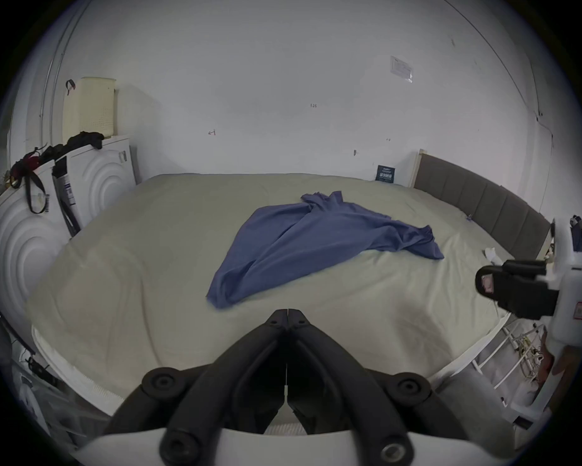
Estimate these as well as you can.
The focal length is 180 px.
delta depth the spot at pixel <368, 102> vs the spot at pixel <245, 221>? Report lengths in inches.
Answer:
17.3
How far does the camera sit from the spot at pixel <370, 321>? Report lengths in inches.
Answer:
10.2
I'd like to know which is nearer the camera: the spot at pixel <184, 132> or the spot at pixel <365, 148>.
Answer:
spot at pixel <184, 132>
